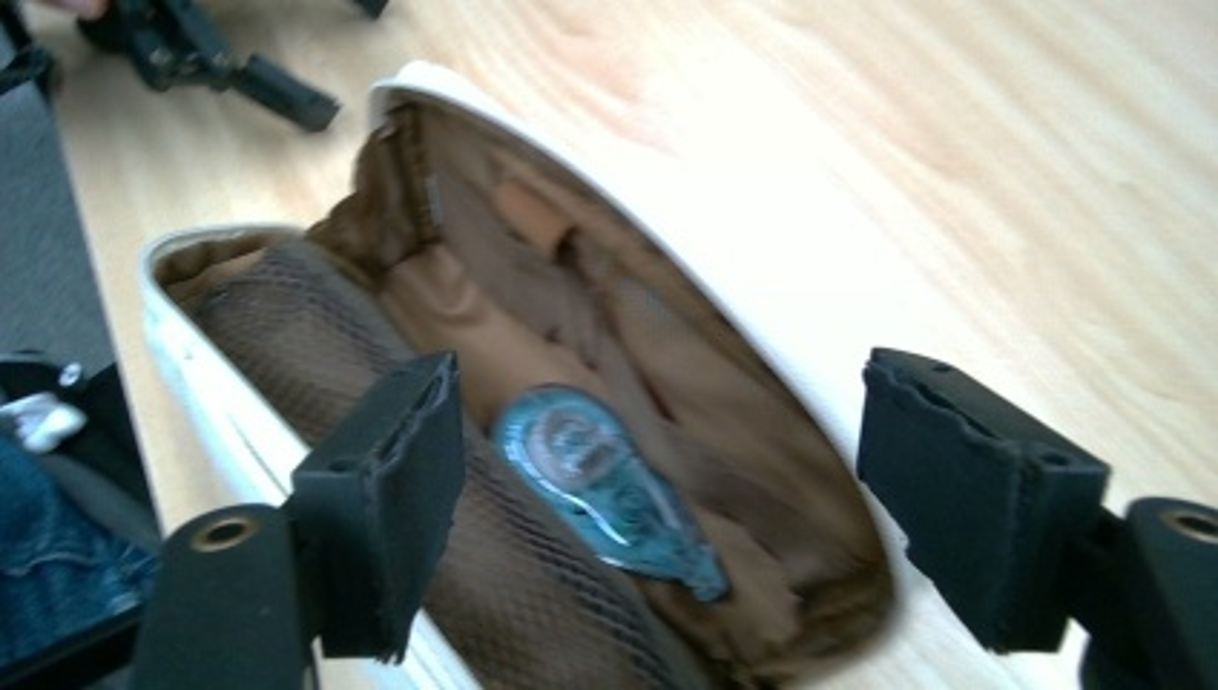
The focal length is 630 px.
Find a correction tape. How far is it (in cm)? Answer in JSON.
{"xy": [610, 487], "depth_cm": 20.9}
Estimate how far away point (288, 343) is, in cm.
18.1
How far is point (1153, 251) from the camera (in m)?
0.263
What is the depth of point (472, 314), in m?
0.252
